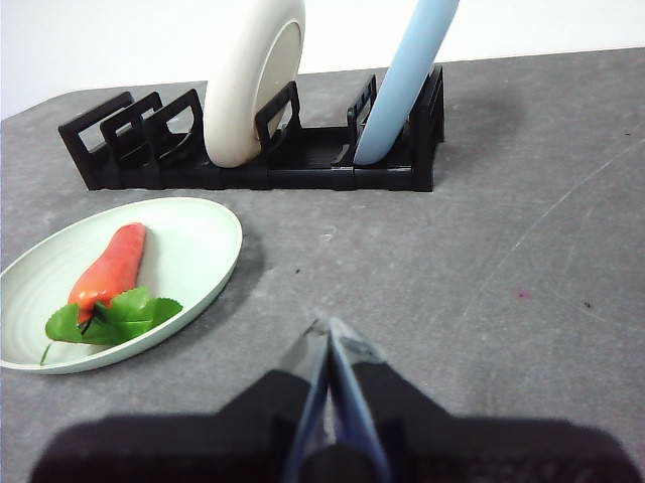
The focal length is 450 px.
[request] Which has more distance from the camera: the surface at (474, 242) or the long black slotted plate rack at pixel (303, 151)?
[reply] the long black slotted plate rack at pixel (303, 151)
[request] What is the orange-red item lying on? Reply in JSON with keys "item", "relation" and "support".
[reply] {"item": "orange-red carrot", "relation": "on", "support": "pale green plate"}
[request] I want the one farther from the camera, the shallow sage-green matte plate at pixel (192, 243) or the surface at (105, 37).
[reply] the surface at (105, 37)
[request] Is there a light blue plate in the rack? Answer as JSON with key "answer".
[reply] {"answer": "yes"}
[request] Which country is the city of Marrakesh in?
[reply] Morocco
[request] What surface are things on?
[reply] They are on a dark grey tabletop with some scratches and marks.
